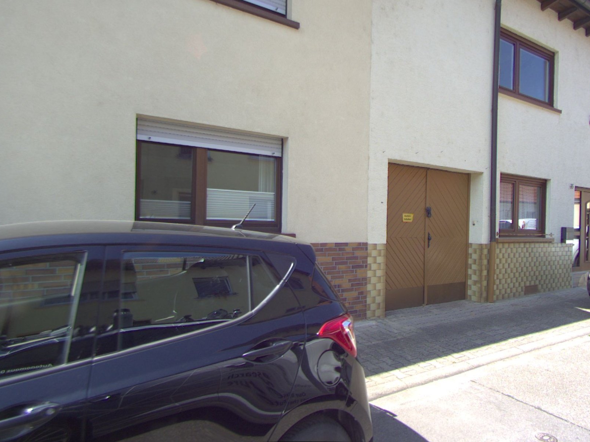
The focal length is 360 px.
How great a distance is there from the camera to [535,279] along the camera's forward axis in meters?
8.07

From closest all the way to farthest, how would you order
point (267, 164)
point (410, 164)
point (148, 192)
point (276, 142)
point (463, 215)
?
point (276, 142) < point (267, 164) < point (410, 164) < point (463, 215) < point (148, 192)

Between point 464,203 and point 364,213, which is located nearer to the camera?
point 364,213

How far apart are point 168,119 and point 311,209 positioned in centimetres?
213

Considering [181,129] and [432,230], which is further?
[432,230]

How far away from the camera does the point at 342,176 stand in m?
5.37

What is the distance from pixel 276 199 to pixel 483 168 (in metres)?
4.52

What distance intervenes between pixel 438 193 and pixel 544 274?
12.3 ft

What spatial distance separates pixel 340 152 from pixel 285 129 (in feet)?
3.06

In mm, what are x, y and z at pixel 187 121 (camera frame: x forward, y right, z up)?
(4317, -1261, 1123)

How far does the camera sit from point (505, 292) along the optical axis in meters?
7.42

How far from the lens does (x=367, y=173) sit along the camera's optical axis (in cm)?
559

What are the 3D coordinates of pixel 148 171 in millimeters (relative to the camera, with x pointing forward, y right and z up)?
(7804, -3093, 1007)

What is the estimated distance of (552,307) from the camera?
6.50 metres

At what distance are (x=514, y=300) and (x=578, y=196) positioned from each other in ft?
14.2

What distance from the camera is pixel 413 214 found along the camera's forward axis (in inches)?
255

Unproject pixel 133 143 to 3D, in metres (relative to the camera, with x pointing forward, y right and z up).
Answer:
(4.19, -1.82, 0.84)

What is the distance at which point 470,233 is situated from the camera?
713 cm

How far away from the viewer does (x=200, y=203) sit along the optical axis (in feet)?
15.0

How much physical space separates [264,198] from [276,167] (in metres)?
0.44

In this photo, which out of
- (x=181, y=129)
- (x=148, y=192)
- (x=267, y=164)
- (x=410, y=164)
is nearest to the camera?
(x=181, y=129)

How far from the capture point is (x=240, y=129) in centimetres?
463

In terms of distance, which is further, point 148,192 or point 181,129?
point 148,192
